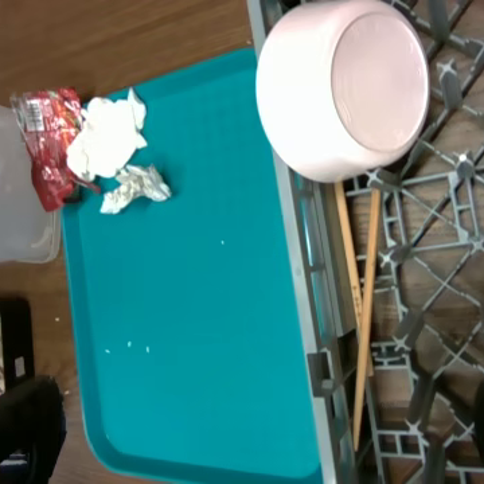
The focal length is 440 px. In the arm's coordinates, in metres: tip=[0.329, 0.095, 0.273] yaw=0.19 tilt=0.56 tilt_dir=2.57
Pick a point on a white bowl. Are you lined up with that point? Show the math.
White bowl: at (343, 69)
Spot straight below the gripper: (414, 270)
Offset right in the picture: about -0.027 m
Offset up in the picture: about 0.122 m
Picture right, in the arm's axes = (cos(yaw), sin(yaw)) = (cos(0.19), sin(0.19)) = (0.982, 0.189)
Picture up, in the arm's axes = (-sin(yaw), cos(yaw)) = (-0.189, 0.982)
Move = offset right * picture right + offset up * picture up = -0.027 * (0.982, 0.189) + 0.122 * (-0.189, 0.982) = (-0.050, 0.115) m
New position = tip + move = (0.329, 0.095) + (-0.050, 0.115) = (0.279, 0.210) m
Length of the move = sqrt((-0.050)^2 + 0.115^2) = 0.125 m
Lined up (within 0.02 m)? 0.125 >= 0.02, so no
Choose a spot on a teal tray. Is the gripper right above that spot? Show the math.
Teal tray: at (194, 377)
Spot straight below the gripper: (414, 270)
Offset right in the picture: about -0.213 m
Offset up in the picture: about -0.122 m
Picture right, in the arm's axes = (cos(yaw), sin(yaw)) = (cos(0.19), sin(0.19)) = (0.982, 0.189)
Picture up, in the arm's axes = (-sin(yaw), cos(yaw)) = (-0.189, 0.982)
Move = offset right * picture right + offset up * picture up = -0.213 * (0.982, 0.189) + (-0.122) * (-0.189, 0.982) = (-0.186, -0.160) m
New position = tip + move = (0.329, 0.095) + (-0.186, -0.160) = (0.143, -0.065) m
Length of the move = sqrt((-0.186)^2 + (-0.160)^2) = 0.245 m
Lined up (within 0.02 m)? 0.245 >= 0.02, so no
